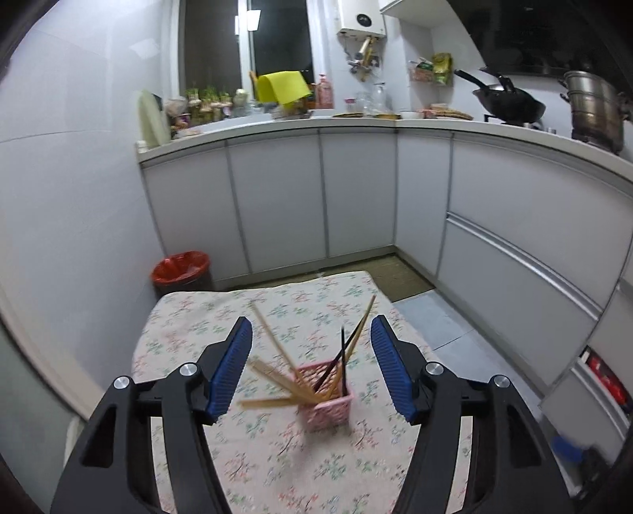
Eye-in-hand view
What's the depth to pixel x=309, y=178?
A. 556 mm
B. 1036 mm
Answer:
B
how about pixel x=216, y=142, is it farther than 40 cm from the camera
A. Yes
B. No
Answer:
A
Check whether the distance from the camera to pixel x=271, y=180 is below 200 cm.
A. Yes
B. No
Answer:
A
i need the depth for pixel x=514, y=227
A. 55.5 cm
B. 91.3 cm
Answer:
A
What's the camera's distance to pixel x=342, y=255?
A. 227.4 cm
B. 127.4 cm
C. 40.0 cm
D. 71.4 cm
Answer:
B
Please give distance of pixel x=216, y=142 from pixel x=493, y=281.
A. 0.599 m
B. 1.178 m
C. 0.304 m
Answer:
B
